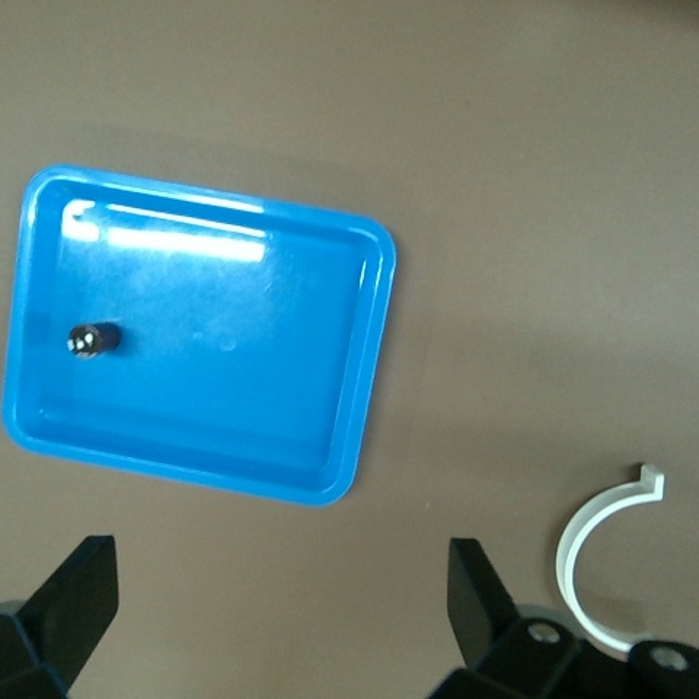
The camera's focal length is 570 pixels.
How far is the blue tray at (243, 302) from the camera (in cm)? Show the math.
Physical size ≈ 33.3 cm
Opposite edges: (14, 301), (375, 368)
Size in the image = √((375 − 14)² + (368 − 301)²) = 367 px
Depth = focal length × physical size ÷ size in the image = 570 × 33.3 ÷ 367 = 51.7 cm
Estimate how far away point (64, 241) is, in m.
0.527
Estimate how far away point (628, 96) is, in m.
0.491
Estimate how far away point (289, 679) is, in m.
0.576
